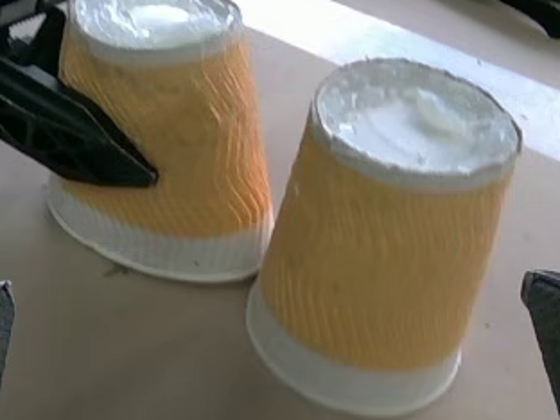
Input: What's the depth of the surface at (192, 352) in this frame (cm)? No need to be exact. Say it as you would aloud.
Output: twenty-two centimetres
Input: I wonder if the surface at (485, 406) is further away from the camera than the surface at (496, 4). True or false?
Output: false
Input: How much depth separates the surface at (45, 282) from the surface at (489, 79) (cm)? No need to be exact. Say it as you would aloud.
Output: thirteen centimetres
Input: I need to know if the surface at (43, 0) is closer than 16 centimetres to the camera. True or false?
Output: false
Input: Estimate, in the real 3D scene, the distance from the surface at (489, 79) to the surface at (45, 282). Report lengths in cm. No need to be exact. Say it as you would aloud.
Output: twenty-four centimetres
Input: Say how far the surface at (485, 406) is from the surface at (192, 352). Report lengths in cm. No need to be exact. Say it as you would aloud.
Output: nine centimetres
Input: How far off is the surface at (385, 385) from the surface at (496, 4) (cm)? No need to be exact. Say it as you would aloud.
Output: twenty-nine centimetres
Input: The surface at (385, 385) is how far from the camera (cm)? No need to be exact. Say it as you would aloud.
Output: twenty centimetres
